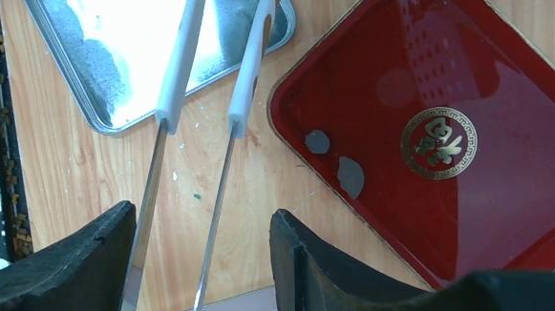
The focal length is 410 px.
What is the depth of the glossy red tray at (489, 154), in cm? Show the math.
Physical size ≈ 16.7 cm
Opposite edges: (372, 227), (542, 58)
Size in pixels = √((542 − 372)² + (227 − 58)²) = 240 px
Distance = focal length × physical size ÷ size in pixels = 410 × 16.7 ÷ 240 = 28.5 cm
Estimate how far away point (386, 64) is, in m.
0.309
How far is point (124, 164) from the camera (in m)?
0.348
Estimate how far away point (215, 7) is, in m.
0.321
